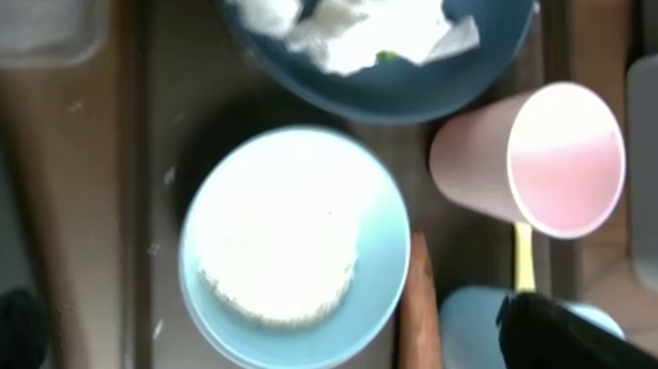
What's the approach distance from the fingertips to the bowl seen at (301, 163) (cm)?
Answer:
Looks like 16.5 centimetres.
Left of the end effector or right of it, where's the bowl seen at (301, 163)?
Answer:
Easy: right.
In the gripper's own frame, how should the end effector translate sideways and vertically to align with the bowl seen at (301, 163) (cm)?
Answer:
Go 1.6 centimetres right and 5.6 centimetres down.
